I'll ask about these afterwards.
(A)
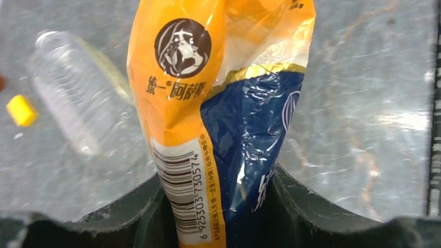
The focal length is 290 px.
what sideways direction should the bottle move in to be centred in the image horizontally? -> right
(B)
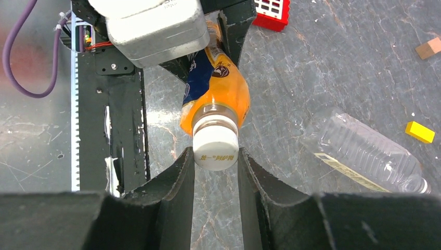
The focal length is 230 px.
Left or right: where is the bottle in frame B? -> right
